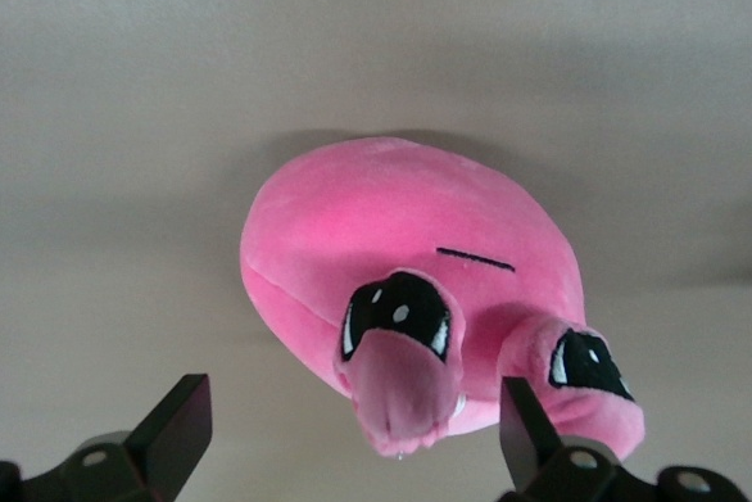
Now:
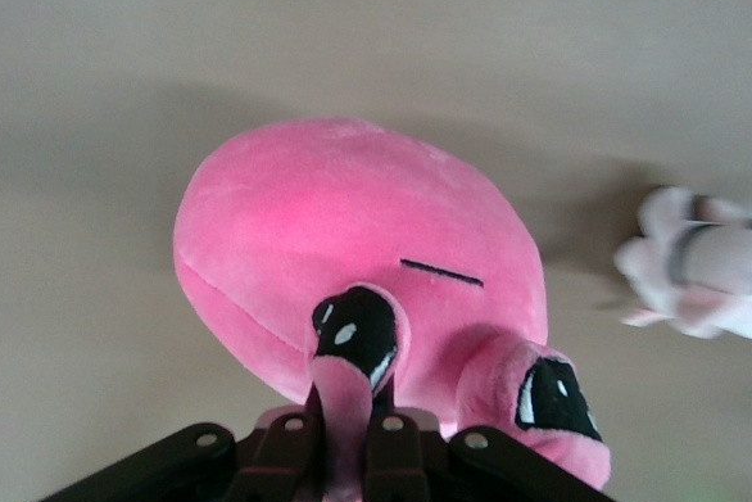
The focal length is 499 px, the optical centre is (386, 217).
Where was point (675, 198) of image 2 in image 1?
out of view
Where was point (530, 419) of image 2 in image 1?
moved
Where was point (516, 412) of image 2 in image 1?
moved
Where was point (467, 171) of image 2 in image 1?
moved
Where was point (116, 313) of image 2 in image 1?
[238, 394]
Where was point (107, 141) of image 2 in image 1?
[212, 197]
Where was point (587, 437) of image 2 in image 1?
moved
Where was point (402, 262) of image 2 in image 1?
moved
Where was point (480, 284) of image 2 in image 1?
moved
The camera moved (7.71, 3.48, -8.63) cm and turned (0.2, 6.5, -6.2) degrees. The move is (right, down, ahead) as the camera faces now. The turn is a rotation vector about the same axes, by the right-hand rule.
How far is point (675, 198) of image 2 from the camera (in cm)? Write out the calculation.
Match in image 1: out of view, so can't triangulate
Estimated depth: about 45.8 cm
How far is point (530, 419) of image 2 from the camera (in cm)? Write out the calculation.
Match in image 1: it moved, so can't triangulate
Estimated depth: about 15.2 cm
